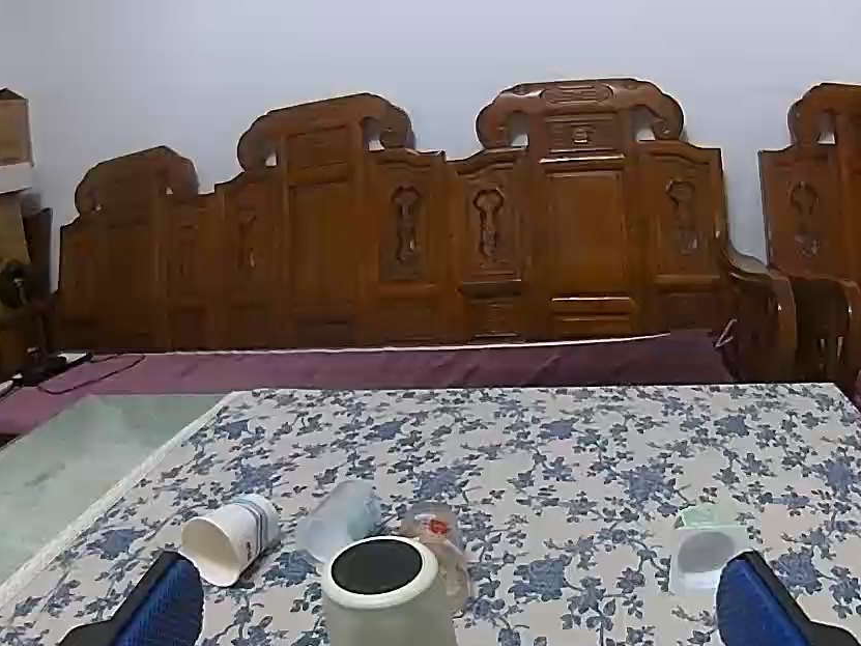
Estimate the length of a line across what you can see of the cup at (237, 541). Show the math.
True size ≈ 6.0 cm
Edge pixels: (211, 510), (253, 561)
Size in the image = √((253 - 211)² + (561 - 510)²) = 66 px
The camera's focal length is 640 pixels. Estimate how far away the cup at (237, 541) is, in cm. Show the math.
Distance = focal length · true size / size in the image = 640 · 6.0 / 66 = 58.2 cm
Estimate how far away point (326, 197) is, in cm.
168.1
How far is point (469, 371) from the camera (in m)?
1.407
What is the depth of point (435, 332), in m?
1.655
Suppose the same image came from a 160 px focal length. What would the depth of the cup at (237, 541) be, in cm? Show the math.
Distance = focal length · true size / size in the image = 160 · 6.0 / 66 = 14.5 cm
